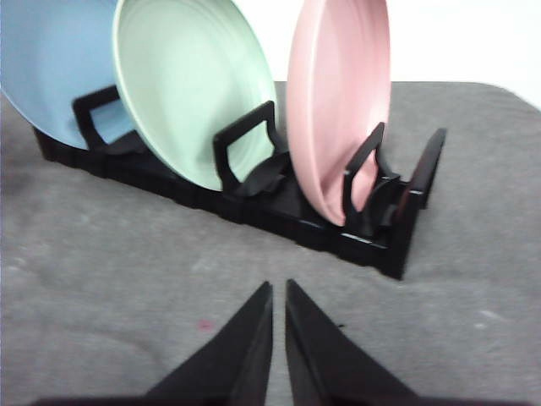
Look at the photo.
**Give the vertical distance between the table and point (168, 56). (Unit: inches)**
4.8

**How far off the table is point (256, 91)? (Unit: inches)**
2.9

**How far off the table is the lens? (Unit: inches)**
8.2

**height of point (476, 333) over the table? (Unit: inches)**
0.0

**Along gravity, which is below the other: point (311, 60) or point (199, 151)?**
point (199, 151)

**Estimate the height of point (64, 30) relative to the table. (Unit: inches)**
4.9

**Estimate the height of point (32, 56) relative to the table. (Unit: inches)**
4.3

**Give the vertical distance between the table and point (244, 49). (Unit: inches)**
4.4

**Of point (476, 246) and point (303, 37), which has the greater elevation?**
point (303, 37)

